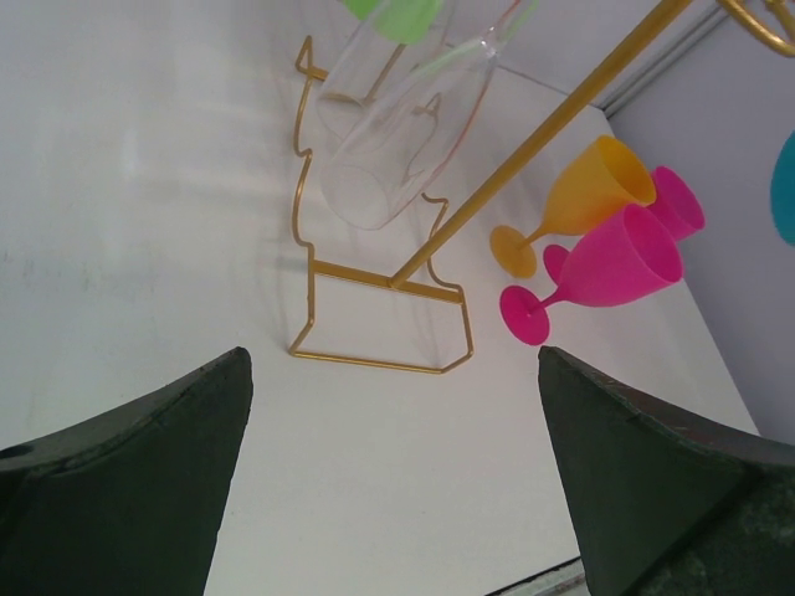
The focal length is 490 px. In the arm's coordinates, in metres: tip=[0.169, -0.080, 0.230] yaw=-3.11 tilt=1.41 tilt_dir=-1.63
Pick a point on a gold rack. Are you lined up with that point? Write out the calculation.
Gold rack: at (578, 98)
Going straight down, the gripper lands at: (226, 473)
Error right in the image: about 0.094 m
Error up in the image: about 0.153 m
Image right, in the arm's axes = (cos(yaw), sin(yaw)) = (cos(-3.11), sin(-3.11)) = (-1.000, -0.032)
Image up, in the arm's axes = (-sin(yaw), cos(yaw)) = (0.032, -1.000)
Move = error right * image right + error up * image up = 0.094 * (-1.000, -0.032) + 0.153 * (0.032, -1.000) = (-0.089, -0.156) m
New position = tip + move = (0.169, -0.080) + (-0.089, -0.156) = (0.080, -0.236) m
Distance to move = sqrt((-0.089)^2 + (-0.156)^2) = 0.180 m
Lined up (within 0.02 m)? 0.180 >= 0.02, so no
